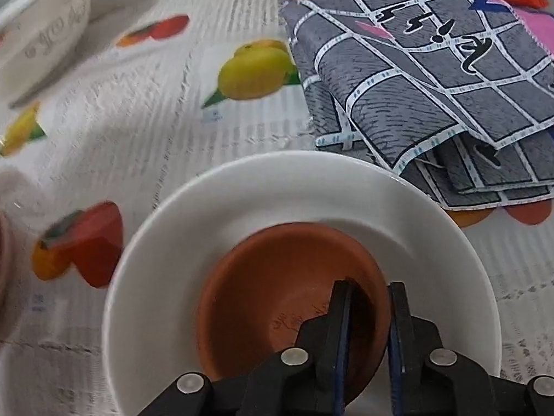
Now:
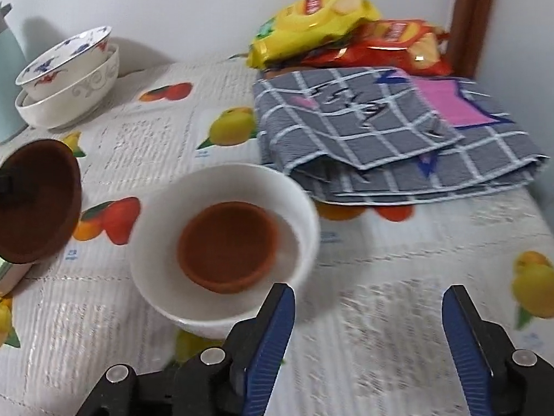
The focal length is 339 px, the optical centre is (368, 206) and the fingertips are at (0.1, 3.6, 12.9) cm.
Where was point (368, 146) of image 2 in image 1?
[488, 106]
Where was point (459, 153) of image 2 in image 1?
out of view
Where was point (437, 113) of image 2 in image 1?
out of view
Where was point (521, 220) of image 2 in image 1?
out of view
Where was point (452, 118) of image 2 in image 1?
out of view
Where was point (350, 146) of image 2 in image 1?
[464, 106]
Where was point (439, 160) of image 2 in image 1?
out of view
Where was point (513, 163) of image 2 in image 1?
out of view
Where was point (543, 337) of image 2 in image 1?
out of view
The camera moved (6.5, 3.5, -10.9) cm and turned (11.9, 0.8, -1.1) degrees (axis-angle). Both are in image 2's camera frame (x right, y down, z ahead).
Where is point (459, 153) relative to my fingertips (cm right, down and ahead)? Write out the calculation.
Match in image 1: out of view, so can't triangulate
Estimated depth ~ 30.8 cm
Right of the camera ~ 8.5 cm
Down from the camera ~ -5.0 cm
Offset = (right, down, depth) - fingertips = (8.5, -5.0, 30.8) - (0.1, 3.6, 12.9) = (8.4, -8.6, 17.9) cm
Is that point where the fingertips would close? no
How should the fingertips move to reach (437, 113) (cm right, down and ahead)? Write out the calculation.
Match in image 1: out of view, so can't triangulate
Estimated depth ~ 33.2 cm
Right of the camera ~ 7.0 cm
Down from the camera ~ -9.5 cm
Offset = (right, down, depth) - fingertips = (7.0, -9.5, 33.2) - (0.1, 3.6, 12.9) = (6.9, -13.1, 20.3) cm
Is that point where the fingertips would close? no
